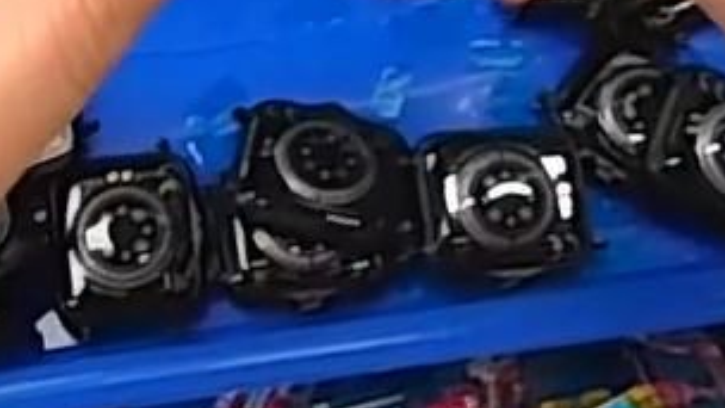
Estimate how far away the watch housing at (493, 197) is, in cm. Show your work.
Edge pixels: (422, 208), (585, 208)
True size ~ 4.0 cm
Apparent size = 585 - 422 = 163 px
Focal length ~ 1380 px
Distance from the camera = focal length * true size / apparent size = 1380 * 4.0 / 163 = 33.9 cm
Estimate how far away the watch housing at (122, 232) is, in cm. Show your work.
Edge pixels: (130, 155), (130, 334)
True size ~ 4.3 cm
Apparent size = 334 - 155 = 179 px
Distance from the camera = focal length * true size / apparent size = 1380 * 4.3 / 179 = 33.2 cm
